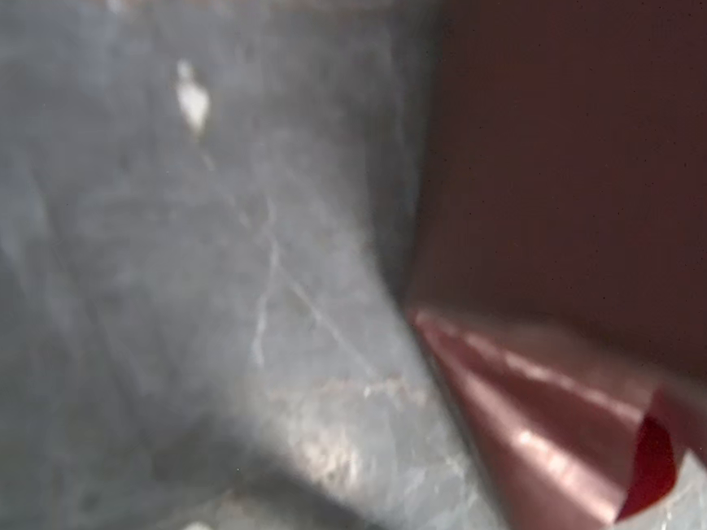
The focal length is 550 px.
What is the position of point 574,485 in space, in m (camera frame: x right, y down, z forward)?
(0.041, 0.038, 0.093)

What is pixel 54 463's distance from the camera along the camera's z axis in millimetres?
64

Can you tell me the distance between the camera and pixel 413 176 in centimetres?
8.2

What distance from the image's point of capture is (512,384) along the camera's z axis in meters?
0.09

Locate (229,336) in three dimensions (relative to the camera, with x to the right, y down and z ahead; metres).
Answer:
(-0.016, 0.009, 0.072)

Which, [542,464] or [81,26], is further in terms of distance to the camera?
[542,464]

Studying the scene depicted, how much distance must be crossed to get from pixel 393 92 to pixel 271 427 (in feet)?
0.15

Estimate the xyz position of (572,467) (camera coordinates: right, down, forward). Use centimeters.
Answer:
(3.9, 3.4, 9.1)

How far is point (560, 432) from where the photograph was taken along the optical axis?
0.09 m

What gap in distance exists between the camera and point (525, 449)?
3.54 inches

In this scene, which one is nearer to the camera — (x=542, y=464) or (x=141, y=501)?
(x=141, y=501)

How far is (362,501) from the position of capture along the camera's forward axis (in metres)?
0.09

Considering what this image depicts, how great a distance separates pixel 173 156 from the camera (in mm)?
66

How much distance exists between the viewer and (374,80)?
77 millimetres

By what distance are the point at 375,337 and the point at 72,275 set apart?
4.0 cm

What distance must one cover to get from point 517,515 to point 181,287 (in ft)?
0.24

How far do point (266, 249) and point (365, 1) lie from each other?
33mm

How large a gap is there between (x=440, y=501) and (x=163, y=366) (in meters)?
0.06

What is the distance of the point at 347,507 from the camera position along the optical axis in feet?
0.28

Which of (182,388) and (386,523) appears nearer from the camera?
(182,388)
